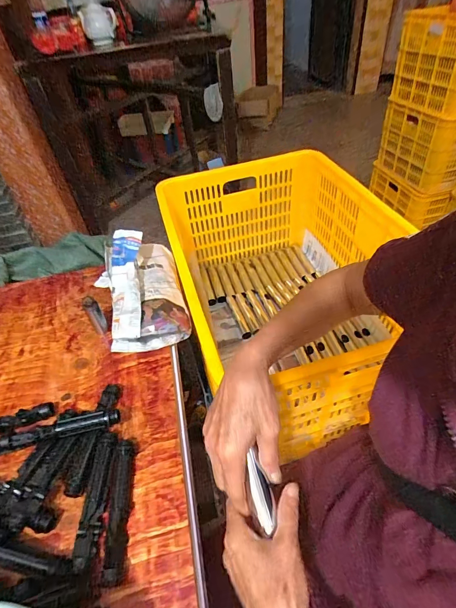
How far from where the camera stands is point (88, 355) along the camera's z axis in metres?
0.571

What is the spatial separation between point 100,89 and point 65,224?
2.824 ft

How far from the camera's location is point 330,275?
424mm

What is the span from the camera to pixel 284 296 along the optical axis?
1098 mm

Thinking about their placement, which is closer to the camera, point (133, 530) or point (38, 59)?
point (133, 530)

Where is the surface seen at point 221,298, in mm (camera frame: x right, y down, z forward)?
(-18, -15, 928)

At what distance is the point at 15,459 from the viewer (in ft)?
1.495

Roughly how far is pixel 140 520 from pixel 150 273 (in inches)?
15.86

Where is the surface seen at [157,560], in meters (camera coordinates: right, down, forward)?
(-0.075, 0.274, 0.362)

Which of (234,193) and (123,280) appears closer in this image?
(123,280)

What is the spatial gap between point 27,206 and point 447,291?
185.8 cm

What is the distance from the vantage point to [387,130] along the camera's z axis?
5.335ft

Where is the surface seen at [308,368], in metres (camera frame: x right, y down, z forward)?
(0.101, 0.081, 0.427)

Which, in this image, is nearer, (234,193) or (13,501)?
(13,501)

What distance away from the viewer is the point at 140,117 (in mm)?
2440

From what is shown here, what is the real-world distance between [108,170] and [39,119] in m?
0.576

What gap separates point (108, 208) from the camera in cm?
230.7

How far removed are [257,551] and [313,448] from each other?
38.5 cm

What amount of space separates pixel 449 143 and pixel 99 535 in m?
1.722

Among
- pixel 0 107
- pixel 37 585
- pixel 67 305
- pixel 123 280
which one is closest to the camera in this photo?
pixel 37 585

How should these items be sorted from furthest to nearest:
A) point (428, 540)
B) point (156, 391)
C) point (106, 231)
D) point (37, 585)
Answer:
point (106, 231), point (156, 391), point (37, 585), point (428, 540)

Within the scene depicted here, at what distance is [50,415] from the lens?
1.598ft

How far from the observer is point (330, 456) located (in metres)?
0.460
